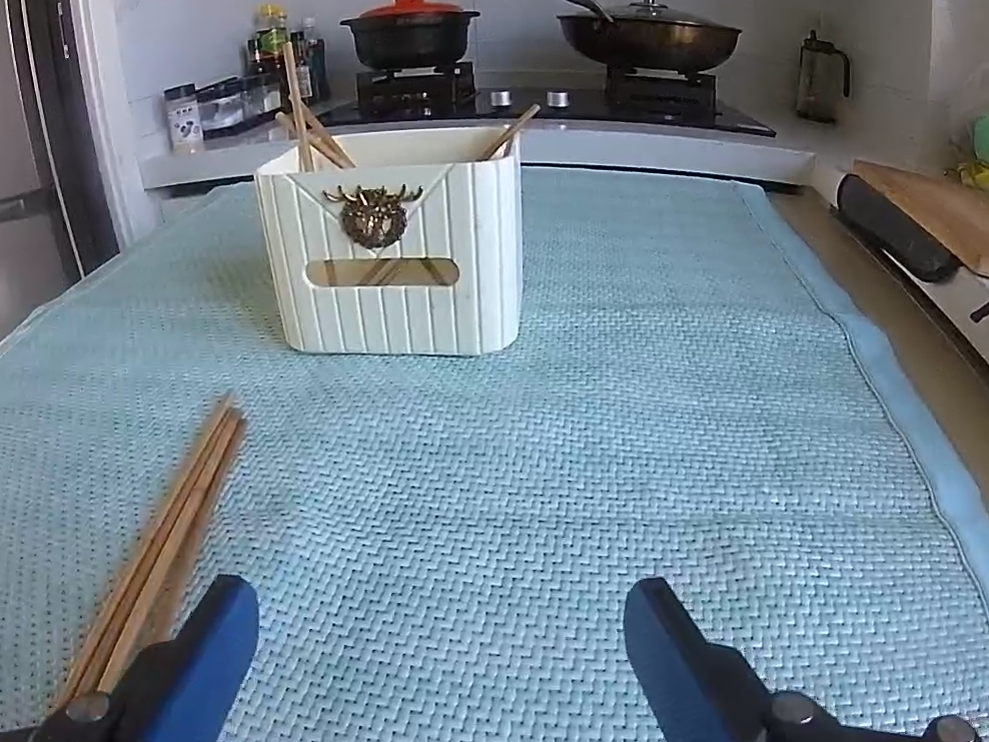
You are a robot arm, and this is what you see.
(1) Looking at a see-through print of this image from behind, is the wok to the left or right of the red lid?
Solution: Left
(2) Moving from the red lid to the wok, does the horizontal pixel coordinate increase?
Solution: Yes
